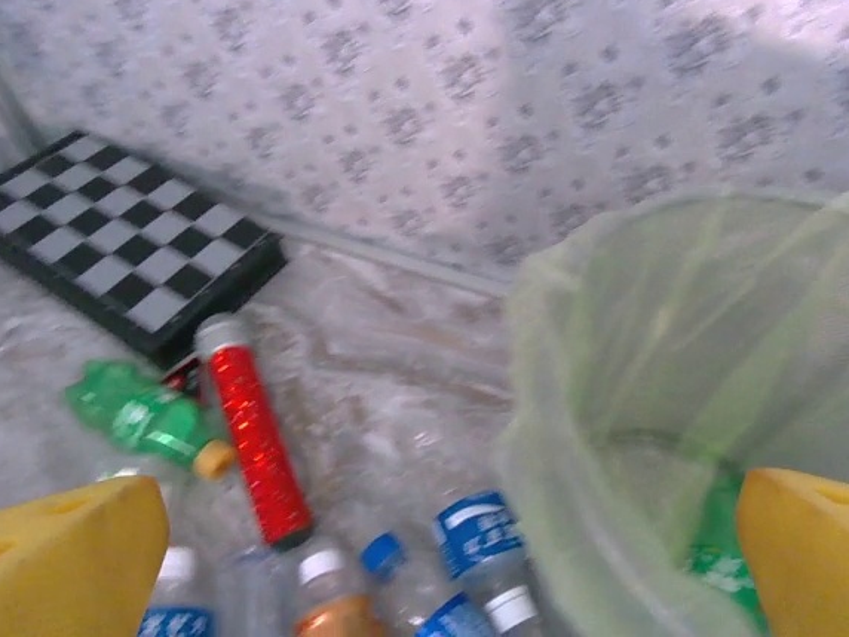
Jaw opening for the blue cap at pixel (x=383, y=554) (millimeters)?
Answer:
approx. 30 millimeters
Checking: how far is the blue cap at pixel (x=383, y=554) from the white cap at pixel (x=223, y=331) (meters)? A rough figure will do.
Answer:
approx. 0.25 meters
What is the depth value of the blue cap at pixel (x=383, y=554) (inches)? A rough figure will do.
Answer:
approx. 17 inches
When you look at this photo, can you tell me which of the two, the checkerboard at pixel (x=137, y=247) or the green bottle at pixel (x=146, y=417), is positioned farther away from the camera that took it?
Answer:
the checkerboard
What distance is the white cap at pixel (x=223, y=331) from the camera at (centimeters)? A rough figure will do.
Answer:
approx. 54 centimeters
